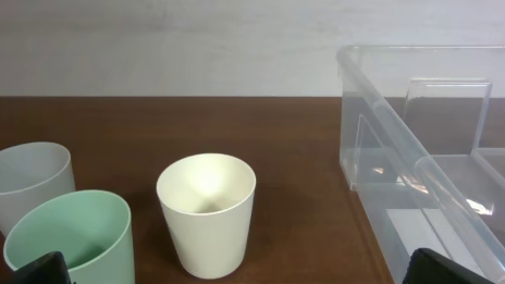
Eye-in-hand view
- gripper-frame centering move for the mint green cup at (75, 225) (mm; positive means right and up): -127, -102
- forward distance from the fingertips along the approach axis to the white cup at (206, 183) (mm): 197
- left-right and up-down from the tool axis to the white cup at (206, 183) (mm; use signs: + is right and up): -32, -97
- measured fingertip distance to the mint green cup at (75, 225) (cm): 22
